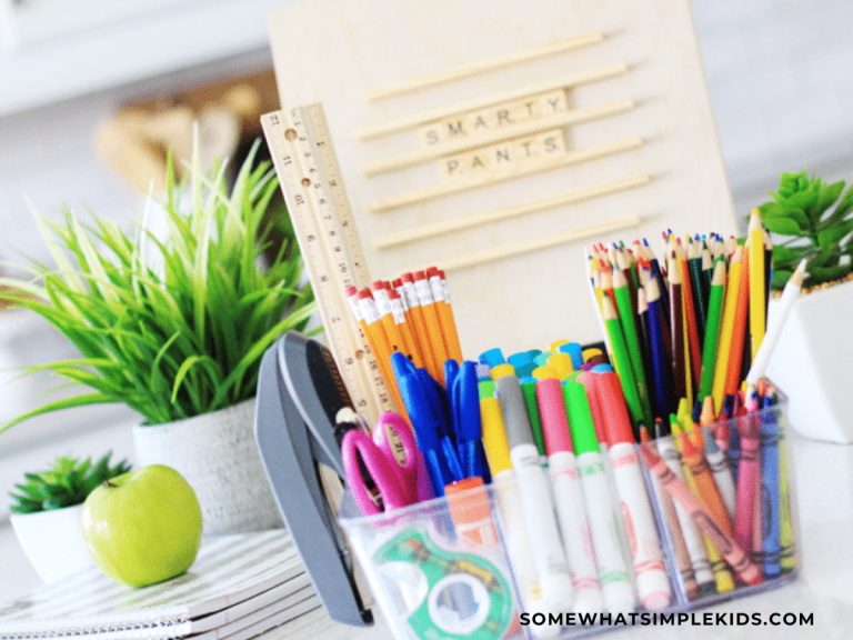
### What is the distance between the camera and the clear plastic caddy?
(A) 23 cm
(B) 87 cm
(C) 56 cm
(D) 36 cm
(C)

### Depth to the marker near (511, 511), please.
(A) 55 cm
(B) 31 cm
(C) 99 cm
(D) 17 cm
(A)

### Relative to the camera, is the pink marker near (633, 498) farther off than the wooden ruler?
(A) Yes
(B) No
(B)

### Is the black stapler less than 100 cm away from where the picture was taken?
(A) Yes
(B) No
(A)

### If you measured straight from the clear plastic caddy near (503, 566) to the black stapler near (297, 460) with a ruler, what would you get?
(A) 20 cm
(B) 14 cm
(B)

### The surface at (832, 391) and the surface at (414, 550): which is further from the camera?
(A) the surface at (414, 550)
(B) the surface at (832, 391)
(B)

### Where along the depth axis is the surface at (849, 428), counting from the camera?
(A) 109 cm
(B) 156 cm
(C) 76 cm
(C)

